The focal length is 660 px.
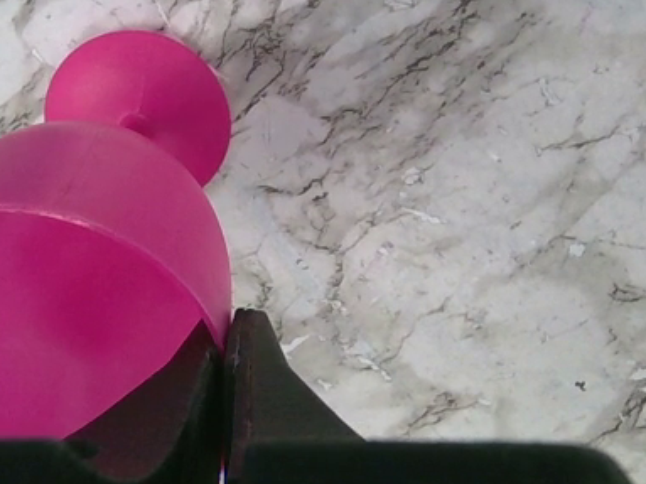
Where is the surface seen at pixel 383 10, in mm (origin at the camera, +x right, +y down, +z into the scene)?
(22, -85, 246)

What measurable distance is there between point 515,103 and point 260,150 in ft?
0.329

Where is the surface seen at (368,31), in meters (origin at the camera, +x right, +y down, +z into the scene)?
(0.017, -0.079, 0.250)

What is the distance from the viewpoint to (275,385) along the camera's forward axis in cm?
9.7

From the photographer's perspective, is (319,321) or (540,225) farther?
(319,321)

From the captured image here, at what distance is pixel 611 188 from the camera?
0.266 m

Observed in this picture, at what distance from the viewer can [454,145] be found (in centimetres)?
26.4

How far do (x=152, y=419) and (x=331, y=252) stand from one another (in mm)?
206

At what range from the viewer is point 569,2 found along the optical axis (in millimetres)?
241

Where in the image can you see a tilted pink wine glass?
(39,285)

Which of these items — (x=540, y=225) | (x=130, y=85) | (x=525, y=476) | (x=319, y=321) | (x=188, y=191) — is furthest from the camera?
(x=319, y=321)

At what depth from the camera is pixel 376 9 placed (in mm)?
246

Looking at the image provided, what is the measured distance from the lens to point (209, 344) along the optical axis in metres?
0.116

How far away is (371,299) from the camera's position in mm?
294

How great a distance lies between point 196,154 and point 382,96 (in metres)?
0.077

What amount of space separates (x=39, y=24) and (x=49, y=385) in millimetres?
163

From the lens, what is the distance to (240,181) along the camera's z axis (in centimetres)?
27.7

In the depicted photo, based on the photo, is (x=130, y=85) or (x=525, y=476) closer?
(x=525, y=476)
